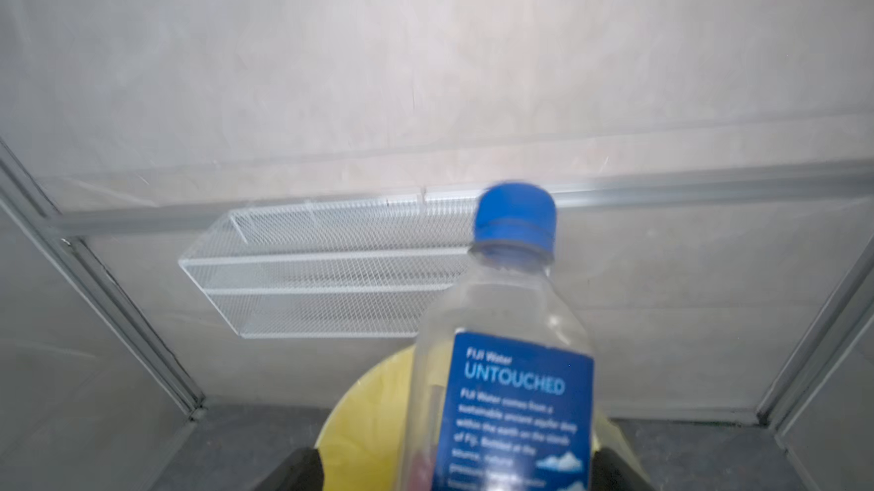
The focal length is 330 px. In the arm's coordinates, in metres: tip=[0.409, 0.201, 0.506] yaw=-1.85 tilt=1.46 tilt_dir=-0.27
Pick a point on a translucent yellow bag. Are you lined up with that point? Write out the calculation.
Translucent yellow bag: pixel (358, 441)
Spot straight below the gripper: (451, 462)
Offset right in the image ≈ -0.130 m
Offset up in the image ≈ 0.170 m
Image right, in the arm's axes = (cos(yaw), sin(yaw)) = (cos(-1.85), sin(-1.85)) = (-0.276, -0.961)
Image up, in the arm's axes = (-sin(yaw), cos(yaw)) = (0.961, -0.276)
Move = offset right × image right + offset up × image up = -0.130 × (-0.276, -0.961) + 0.170 × (0.961, -0.276) = (0.199, 0.078) m
Target = tip + move = (0.409, 0.201) + (0.199, 0.078) = (0.608, 0.279) m
Distance to move = √(0.199² + 0.078²) = 0.214 m
Lined up (within 0.02 m)? 0.214 ≥ 0.02, so no
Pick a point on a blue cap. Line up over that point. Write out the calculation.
Blue cap: pixel (503, 216)
Spot straight below the gripper: (451, 462)
Offset right in the image ≈ 0.022 m
Offset up in the image ≈ 0.053 m
Image right, in the arm's axes = (cos(yaw), sin(yaw)) = (cos(-1.85), sin(-1.85)) = (-0.276, -0.961)
Image up, in the arm's axes = (-sin(yaw), cos(yaw)) = (0.961, -0.276)
Move = offset right × image right + offset up × image up = 0.022 × (-0.276, -0.961) + 0.053 × (0.961, -0.276) = (0.045, -0.036) m
Target = tip + move = (0.409, 0.201) + (0.045, -0.036) = (0.454, 0.165) m
Distance to move = √(0.045² + (-0.036)²) = 0.058 m
Lined up before moving (within 0.02 m)? 0.058 ≥ 0.02, so no
